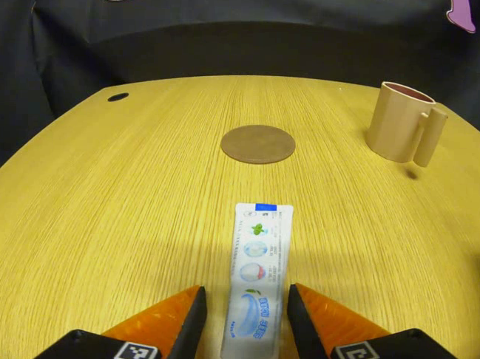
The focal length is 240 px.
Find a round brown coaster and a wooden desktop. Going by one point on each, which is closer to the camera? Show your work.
Round brown coaster: pixel (258, 144), depth ≈ 30.4 cm
Wooden desktop: pixel (89, 220), depth ≈ 20.9 cm
Depths: 20.9 < 30.4
Closer to the camera: wooden desktop
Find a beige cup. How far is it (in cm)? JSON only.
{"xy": [399, 132], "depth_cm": 25.2}
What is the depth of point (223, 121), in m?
0.354
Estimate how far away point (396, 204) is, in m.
0.229
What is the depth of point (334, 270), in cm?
17.5
